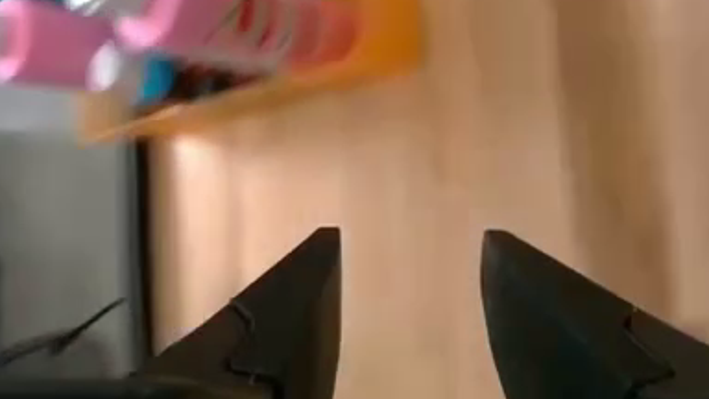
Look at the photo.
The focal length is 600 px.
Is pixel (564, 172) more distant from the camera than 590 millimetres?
Nope
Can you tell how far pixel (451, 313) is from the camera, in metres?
I'd estimate 0.317 metres.
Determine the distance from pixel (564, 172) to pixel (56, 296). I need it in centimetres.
Around 232.3 centimetres.
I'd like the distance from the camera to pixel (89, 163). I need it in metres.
I'd say 2.073 metres.
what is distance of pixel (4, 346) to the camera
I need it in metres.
Around 2.498 metres.
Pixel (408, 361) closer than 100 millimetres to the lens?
Nope
